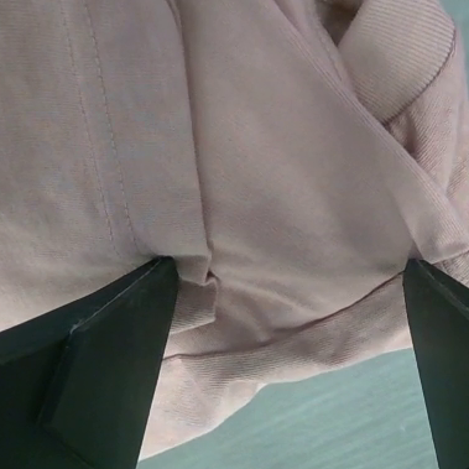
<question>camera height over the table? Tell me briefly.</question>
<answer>The camera is at 13.0 centimeters.</answer>
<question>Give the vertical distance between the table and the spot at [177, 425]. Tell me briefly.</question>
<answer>It's 1.5 centimeters up.</answer>
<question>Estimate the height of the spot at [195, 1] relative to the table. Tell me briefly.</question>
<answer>It's 0.0 centimeters up.</answer>
